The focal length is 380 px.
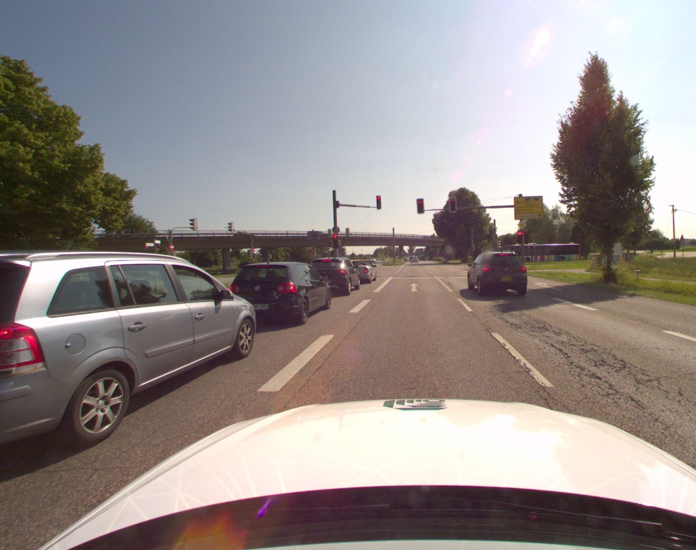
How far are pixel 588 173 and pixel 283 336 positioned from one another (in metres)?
16.8

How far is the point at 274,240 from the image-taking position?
263ft

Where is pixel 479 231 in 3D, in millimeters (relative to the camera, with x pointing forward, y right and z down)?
(69209, 25618, -8269)

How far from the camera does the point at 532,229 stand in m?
63.0

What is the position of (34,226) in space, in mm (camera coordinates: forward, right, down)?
(24387, -17134, -2747)

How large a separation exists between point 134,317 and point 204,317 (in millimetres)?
1125

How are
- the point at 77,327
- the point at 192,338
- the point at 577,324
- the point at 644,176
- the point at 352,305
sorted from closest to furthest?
the point at 77,327
the point at 192,338
the point at 577,324
the point at 352,305
the point at 644,176

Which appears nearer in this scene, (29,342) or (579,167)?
(29,342)

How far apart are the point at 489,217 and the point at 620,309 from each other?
65378 mm

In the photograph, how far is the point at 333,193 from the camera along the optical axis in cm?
2991

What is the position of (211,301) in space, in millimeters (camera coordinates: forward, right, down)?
(5571, -1776, 345)

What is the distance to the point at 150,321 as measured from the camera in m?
4.24

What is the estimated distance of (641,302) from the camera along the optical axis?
10.5 m

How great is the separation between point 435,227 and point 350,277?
208 ft

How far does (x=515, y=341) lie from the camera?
6.24 metres

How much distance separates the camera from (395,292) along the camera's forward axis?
15.9 meters

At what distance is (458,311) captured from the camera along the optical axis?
995 cm

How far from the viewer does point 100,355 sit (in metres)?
3.67

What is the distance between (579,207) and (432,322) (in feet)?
50.6

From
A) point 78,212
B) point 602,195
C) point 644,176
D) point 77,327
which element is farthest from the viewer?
point 78,212

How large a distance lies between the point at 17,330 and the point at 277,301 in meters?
5.63

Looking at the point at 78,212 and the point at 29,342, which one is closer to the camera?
the point at 29,342
